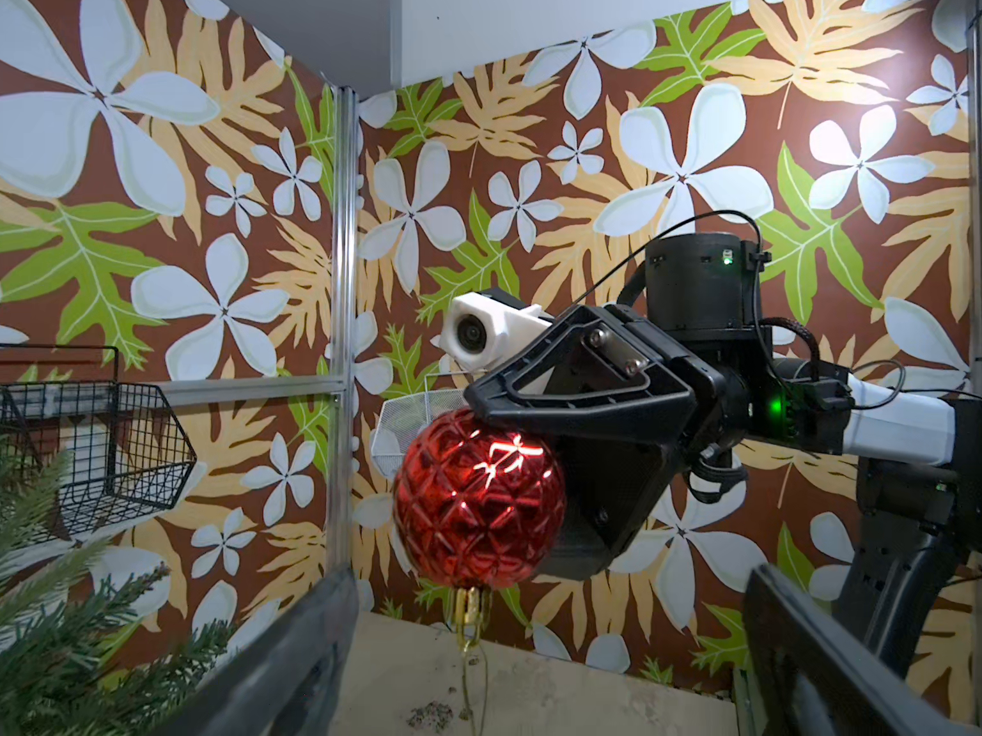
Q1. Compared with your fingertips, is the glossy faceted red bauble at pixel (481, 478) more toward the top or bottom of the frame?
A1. Top.

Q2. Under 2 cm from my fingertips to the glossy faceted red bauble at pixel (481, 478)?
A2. No.

